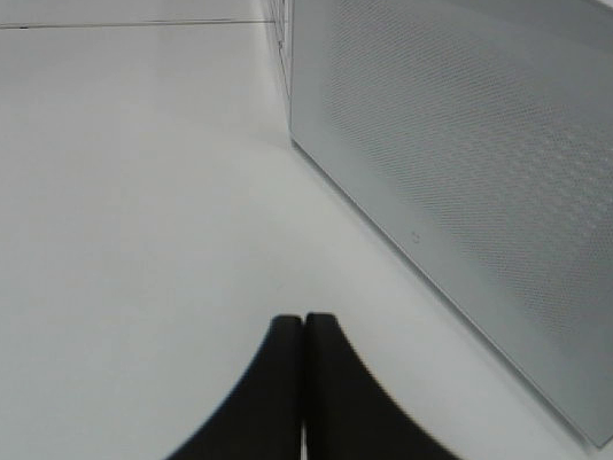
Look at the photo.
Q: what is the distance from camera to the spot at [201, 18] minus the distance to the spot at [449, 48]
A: 14.1 inches.
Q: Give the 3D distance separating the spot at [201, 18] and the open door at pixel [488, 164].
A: 18.6 inches.
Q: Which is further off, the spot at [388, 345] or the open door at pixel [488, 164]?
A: The spot at [388, 345].
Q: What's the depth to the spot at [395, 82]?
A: 14.9 inches.
